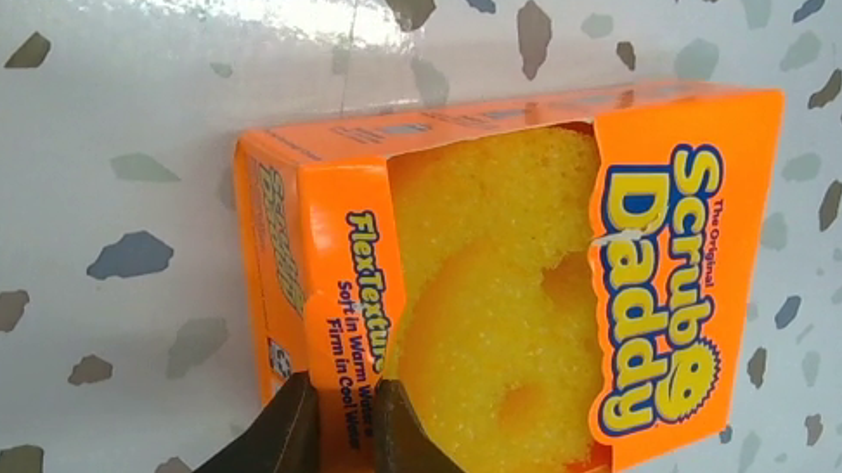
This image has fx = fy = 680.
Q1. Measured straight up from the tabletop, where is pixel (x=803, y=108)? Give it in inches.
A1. 0.0 inches

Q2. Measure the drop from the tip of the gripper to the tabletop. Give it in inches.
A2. 1.7 inches

